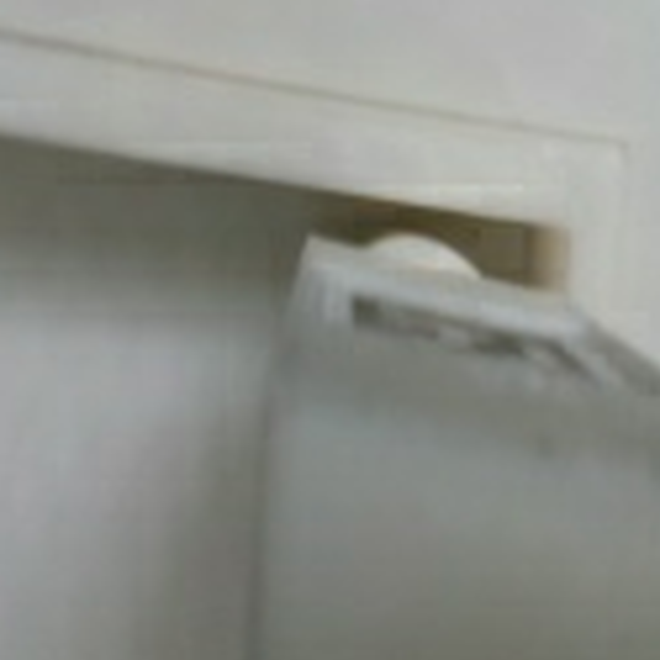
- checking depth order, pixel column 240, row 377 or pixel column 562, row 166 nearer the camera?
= pixel column 562, row 166
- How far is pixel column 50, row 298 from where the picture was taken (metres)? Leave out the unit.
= 0.135
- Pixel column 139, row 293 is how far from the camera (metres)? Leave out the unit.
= 0.134
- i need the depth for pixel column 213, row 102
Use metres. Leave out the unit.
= 0.106
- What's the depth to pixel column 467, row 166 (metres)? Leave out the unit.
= 0.104
